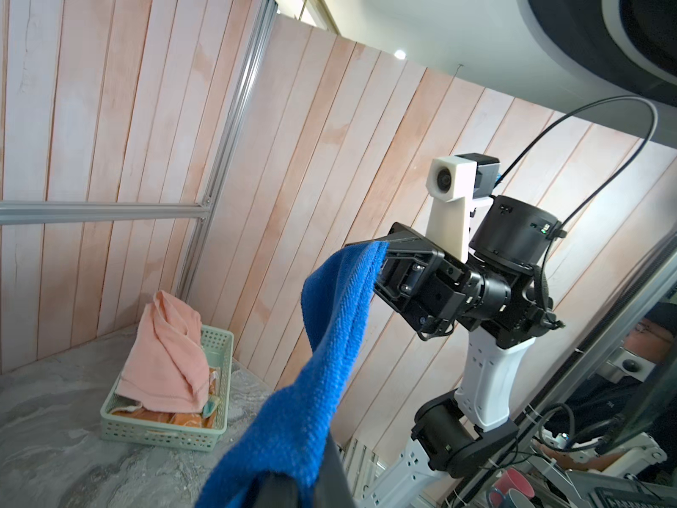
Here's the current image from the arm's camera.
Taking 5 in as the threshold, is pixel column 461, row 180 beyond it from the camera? yes
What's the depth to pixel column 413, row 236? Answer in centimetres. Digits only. 28.4
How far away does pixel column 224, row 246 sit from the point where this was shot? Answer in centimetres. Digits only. 92.5
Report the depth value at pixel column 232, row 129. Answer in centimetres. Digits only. 83.4
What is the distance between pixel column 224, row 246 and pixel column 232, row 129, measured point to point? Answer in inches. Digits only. 13.6
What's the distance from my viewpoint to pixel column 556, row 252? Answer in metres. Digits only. 0.680
